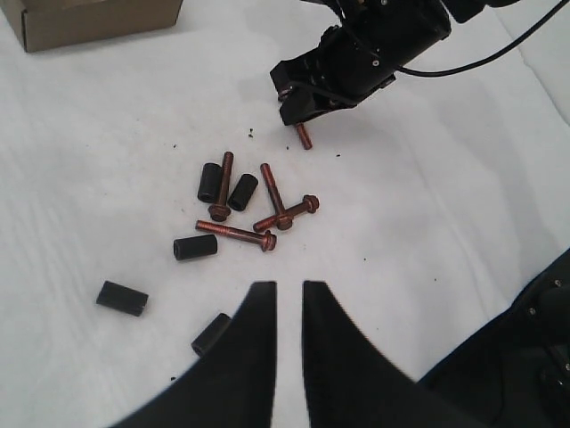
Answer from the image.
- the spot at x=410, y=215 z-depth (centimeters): 50
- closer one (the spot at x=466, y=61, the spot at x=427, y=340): spot at x=427, y=340
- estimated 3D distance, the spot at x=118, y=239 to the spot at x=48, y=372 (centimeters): 10
